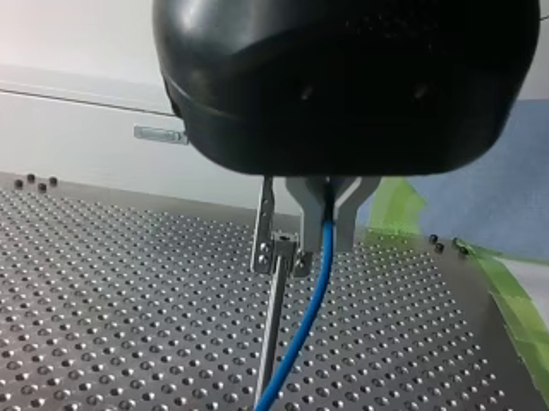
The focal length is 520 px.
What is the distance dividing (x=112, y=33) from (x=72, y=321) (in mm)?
1066

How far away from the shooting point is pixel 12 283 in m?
0.436

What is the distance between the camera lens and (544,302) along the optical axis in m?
0.536

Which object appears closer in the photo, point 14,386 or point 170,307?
point 14,386

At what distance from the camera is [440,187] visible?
0.936 meters

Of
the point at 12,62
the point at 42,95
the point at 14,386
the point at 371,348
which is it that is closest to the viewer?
the point at 14,386

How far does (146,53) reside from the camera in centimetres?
130.6

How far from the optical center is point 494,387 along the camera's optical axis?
378 mm

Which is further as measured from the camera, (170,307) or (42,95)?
(42,95)

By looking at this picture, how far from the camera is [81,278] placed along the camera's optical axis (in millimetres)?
461

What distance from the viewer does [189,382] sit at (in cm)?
34.6

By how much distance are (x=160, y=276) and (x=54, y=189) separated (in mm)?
264

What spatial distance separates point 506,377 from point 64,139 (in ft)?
3.348

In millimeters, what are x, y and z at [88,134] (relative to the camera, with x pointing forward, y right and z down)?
(1141, -401, -153)

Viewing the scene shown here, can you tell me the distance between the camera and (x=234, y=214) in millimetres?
663

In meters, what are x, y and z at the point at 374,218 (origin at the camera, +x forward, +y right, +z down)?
(0.697, 0.135, 0.017)

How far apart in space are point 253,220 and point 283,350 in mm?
281
